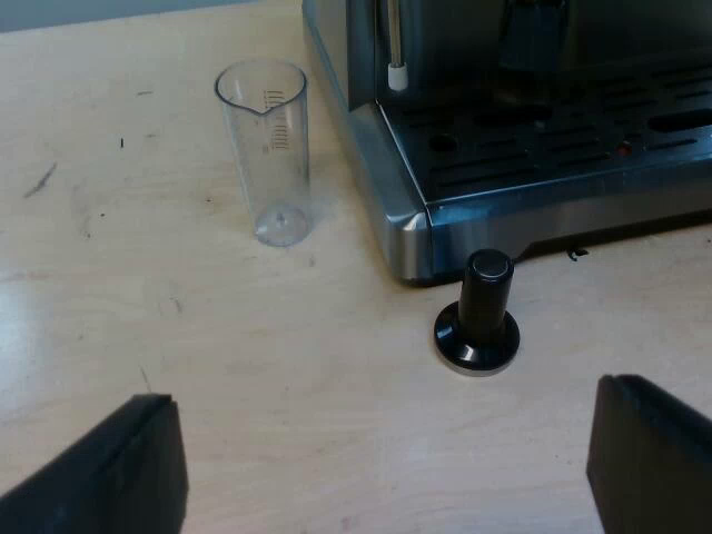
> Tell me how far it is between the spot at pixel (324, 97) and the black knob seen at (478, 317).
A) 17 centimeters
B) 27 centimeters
B
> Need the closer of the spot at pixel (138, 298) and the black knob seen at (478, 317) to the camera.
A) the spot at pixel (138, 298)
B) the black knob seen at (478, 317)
B
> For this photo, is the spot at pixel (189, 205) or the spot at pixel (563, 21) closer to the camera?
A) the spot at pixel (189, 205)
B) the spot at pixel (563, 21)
B
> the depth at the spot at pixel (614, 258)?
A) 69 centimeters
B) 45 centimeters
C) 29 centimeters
B
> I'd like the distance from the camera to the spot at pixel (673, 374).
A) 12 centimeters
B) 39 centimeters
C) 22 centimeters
B
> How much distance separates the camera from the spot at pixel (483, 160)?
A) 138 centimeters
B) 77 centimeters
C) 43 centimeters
C
